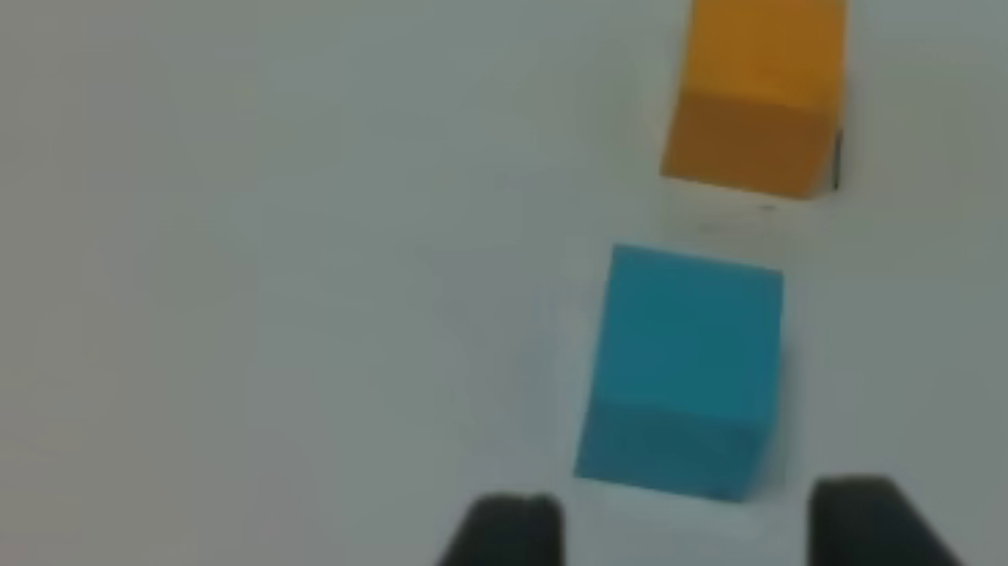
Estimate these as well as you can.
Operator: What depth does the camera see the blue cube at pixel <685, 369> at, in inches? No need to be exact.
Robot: 14 inches
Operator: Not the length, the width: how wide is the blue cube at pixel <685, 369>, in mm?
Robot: 41 millimetres
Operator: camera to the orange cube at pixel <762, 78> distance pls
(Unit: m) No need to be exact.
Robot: 0.41 metres
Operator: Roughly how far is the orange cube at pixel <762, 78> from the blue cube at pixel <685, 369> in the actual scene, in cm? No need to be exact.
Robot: 8 centimetres
